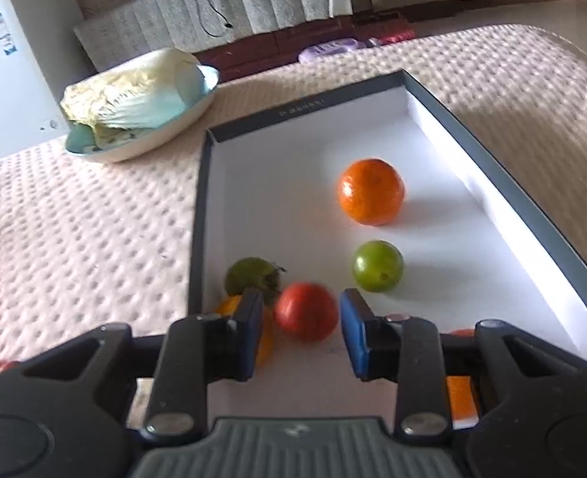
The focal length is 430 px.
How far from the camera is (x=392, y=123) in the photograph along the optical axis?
347 millimetres

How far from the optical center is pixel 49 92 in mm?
1609

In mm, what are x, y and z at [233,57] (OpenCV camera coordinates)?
(-257, -765, 1718)

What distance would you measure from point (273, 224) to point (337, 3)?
156.1cm

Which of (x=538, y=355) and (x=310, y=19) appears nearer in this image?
(x=538, y=355)

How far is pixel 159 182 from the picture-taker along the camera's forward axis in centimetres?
38.9

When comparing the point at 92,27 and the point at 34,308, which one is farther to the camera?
the point at 92,27

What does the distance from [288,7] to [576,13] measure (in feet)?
5.003

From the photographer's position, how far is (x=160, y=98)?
1.394 ft

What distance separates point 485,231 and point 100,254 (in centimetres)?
28.7

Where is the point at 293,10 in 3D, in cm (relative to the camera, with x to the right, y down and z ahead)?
(-0.2, -91.3, 157.5)

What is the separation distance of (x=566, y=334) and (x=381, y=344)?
0.137 meters

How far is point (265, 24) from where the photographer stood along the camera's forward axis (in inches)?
63.86

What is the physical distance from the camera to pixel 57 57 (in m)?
1.645

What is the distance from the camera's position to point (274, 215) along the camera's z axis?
29.9 centimetres

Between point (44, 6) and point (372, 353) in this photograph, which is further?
point (44, 6)

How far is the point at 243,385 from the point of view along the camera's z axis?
0.679 ft

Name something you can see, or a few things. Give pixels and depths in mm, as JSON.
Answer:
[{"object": "grey box", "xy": [199, 207], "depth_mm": 268}, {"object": "green-brown fruit", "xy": [252, 275], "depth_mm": 231}, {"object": "red fruit", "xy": [307, 310], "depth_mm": 180}]
